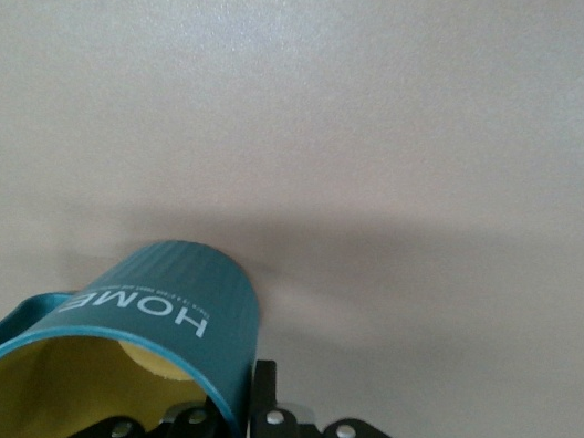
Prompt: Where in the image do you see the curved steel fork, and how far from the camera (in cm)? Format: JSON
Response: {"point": null, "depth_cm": null}

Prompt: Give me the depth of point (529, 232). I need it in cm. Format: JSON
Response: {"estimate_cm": 20.2}

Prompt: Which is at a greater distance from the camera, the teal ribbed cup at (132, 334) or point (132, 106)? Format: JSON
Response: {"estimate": "point (132, 106)"}

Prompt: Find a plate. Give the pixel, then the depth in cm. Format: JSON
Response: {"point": null, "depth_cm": null}

